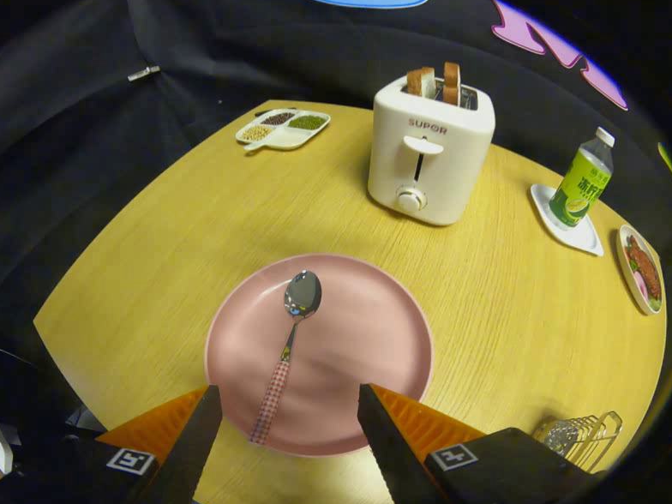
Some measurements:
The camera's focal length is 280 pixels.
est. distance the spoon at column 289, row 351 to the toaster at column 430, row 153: 25.1 cm
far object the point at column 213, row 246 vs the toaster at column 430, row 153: the point at column 213, row 246
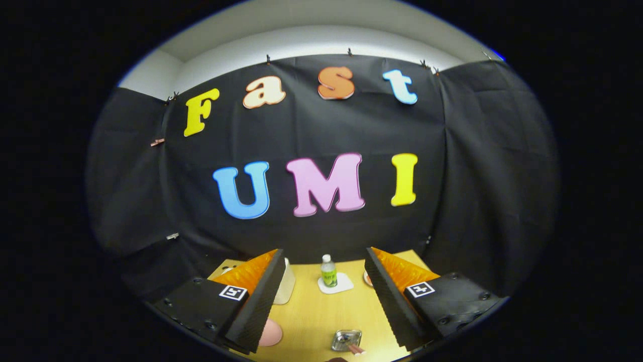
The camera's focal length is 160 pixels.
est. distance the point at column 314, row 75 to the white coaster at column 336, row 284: 115.2 cm
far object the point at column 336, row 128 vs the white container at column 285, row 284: the point at column 336, row 128
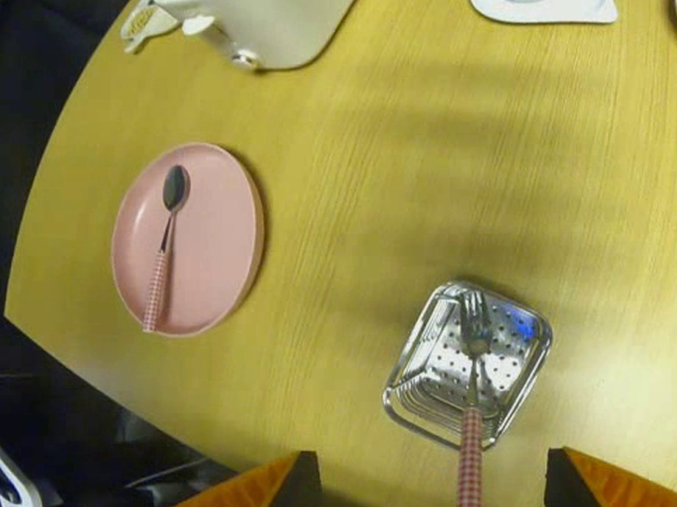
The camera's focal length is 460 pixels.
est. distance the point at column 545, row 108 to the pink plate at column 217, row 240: 33.2 cm
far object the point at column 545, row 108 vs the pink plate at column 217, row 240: the pink plate at column 217, row 240
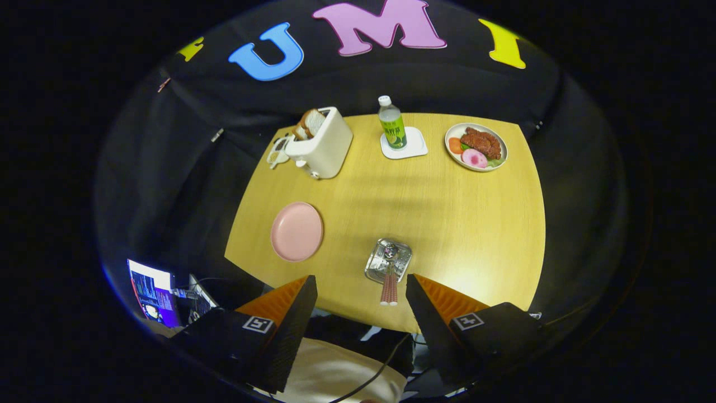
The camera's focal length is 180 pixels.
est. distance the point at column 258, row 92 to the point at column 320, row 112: 44.4 cm
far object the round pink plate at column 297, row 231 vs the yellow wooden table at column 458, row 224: the round pink plate
